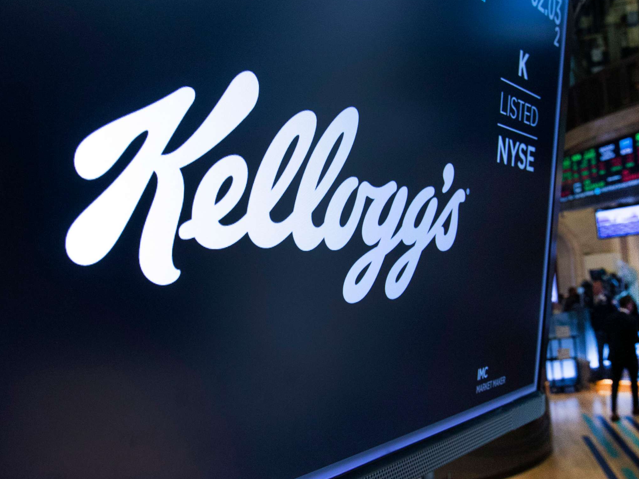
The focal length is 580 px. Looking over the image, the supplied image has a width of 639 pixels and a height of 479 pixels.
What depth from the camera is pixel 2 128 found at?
0.65m

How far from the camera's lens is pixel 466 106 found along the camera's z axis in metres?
1.41

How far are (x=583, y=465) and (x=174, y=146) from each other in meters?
5.80

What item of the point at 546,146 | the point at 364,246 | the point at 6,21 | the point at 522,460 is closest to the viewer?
the point at 6,21

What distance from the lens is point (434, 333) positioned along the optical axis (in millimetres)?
1349

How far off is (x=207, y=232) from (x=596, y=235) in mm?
15058

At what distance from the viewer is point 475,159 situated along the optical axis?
1.46 meters

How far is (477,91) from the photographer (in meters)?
1.44

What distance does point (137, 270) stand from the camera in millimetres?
777

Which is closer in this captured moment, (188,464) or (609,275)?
(188,464)

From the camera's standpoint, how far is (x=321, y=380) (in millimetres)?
1036

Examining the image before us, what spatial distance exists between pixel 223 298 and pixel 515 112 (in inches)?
44.1

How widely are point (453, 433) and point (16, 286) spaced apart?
3.67 ft

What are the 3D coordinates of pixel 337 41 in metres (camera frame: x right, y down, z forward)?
(0.03, -0.36, 1.05)

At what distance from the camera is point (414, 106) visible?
124cm

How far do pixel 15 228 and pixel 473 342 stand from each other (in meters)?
1.15

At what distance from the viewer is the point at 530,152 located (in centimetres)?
173

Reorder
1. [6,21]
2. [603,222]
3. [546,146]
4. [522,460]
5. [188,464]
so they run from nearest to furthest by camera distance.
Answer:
[6,21] < [188,464] < [546,146] < [522,460] < [603,222]

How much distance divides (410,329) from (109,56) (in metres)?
0.84

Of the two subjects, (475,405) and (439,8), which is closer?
(439,8)

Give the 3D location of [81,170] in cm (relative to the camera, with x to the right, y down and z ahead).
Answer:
(-29, -8, 71)

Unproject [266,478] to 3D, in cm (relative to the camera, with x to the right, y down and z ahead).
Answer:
(-9, 39, 94)

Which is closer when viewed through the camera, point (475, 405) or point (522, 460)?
point (475, 405)
